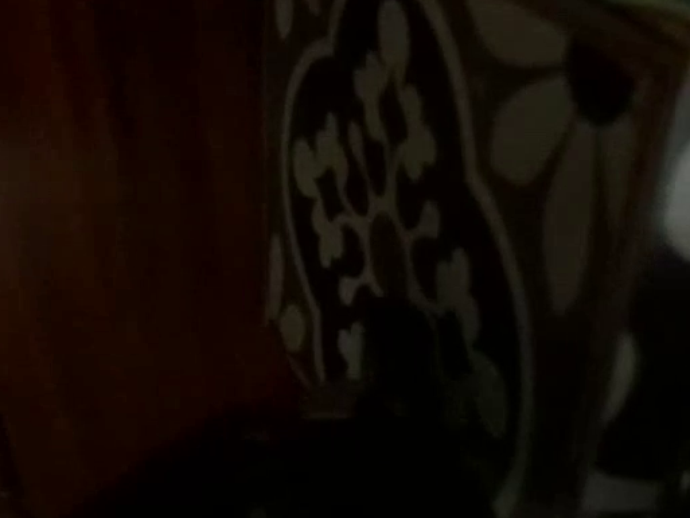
Depth of the red-brown wooden stand at column 105, row 89 from the viewer? (in mm) Leave out the unit.
202
What's the camera depth reading for the box at column 414, row 195? (in mm) Leave out the unit.
144
Give me the range from the camera to the spot at column 66, row 400. (in mm) Leave out the unit.
231
How far is the spot at column 115, row 319 from where the picture was taken? (in mm) Leave out the unit.
228
how far away is the box at column 414, row 195 from the red-brown wooden stand at column 105, row 89
(in mm) Leave out the unit.
88
Range to the spot at column 581, row 128? (in mm) Leave out the unit.
106
